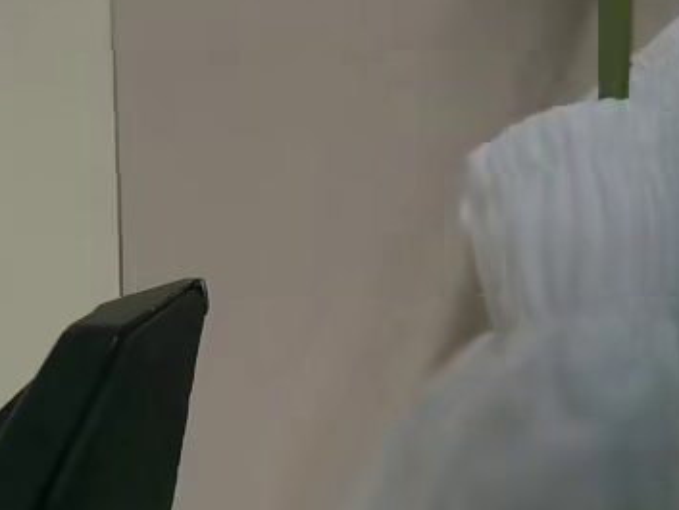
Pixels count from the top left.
(1) depth check: the surface at (49,403) vs the surface at (553,158), which is farther
Solution: The surface at (553,158).
(2) Identify whichever of the surface at (120,353) and the surface at (649,276) lies farther from the camera.
Solution: The surface at (649,276).
(3) From where this photo was taken, how far away is the surface at (520,235)?
Solution: 10.6 cm.
(4) Check: the surface at (610,405) nearer than 20 cm to camera? (Y/N)
Solution: Y.
(5) Depth of the surface at (641,168) from the viewer?
Solution: 10.4 cm.
(6) Based on this photo, what's the distance between the surface at (49,403) and the surface at (641,168)?
Solution: 8.1 cm.
